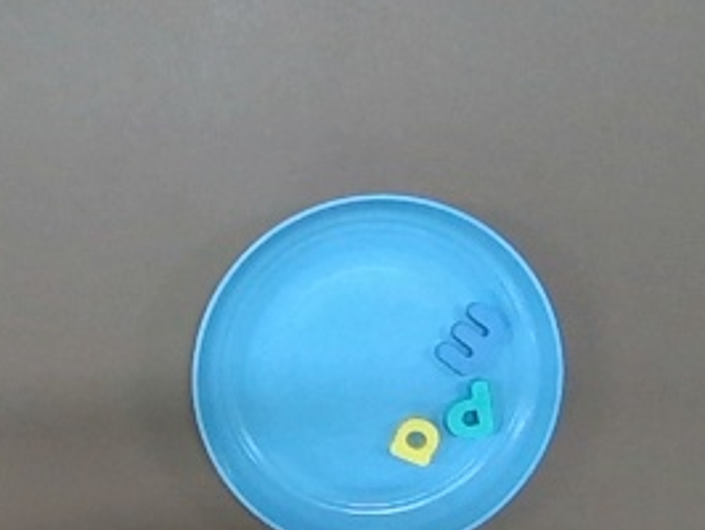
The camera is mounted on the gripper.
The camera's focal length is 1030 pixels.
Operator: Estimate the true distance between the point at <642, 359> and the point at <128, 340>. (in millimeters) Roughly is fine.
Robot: About 285 mm.
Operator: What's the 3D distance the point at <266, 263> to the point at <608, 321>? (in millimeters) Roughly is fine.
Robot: roughly 193 mm
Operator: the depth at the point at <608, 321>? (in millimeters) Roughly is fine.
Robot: Maybe 587 mm.
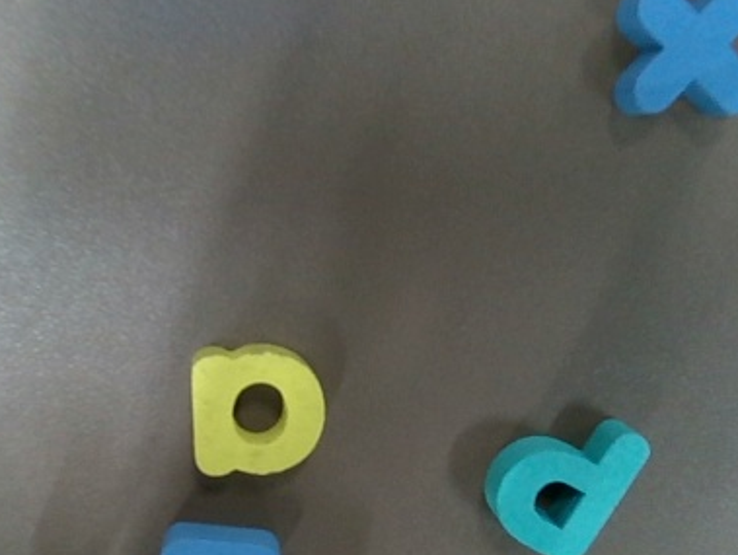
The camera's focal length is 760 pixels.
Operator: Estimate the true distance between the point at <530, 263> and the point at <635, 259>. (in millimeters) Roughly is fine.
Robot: About 22 mm.
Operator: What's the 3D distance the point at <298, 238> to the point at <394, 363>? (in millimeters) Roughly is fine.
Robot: roughly 31 mm
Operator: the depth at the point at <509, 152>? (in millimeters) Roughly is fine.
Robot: Maybe 150 mm.
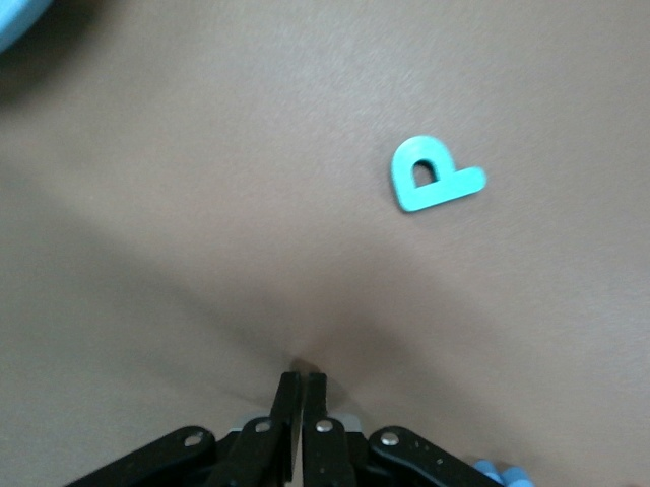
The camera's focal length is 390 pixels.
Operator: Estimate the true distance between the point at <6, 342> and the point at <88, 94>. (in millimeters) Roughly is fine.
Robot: About 105 mm.
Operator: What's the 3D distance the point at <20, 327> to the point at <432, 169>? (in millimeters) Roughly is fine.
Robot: roughly 174 mm
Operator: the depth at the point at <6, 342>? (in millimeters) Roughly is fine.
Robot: Maybe 158 mm.
